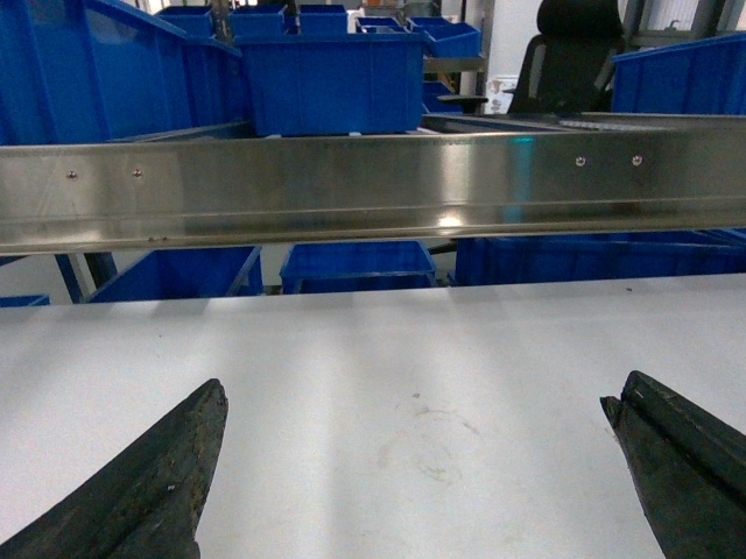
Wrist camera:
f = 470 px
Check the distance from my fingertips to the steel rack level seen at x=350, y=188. My estimate: 0.368 metres.
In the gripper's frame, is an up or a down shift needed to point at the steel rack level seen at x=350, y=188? You'd move down.
